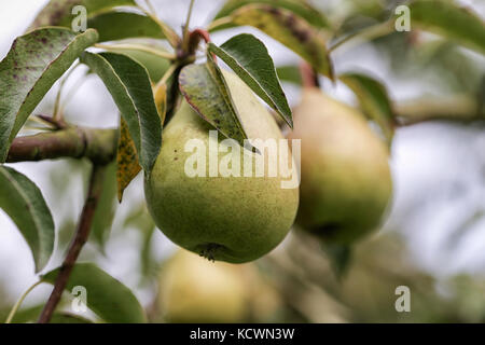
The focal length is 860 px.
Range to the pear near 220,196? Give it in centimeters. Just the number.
36.8
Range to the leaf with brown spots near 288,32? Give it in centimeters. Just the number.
43.9
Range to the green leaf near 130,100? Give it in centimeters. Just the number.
35.8
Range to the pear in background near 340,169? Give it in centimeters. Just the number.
47.4
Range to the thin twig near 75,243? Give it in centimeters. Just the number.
42.7
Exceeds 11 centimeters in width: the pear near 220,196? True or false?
false
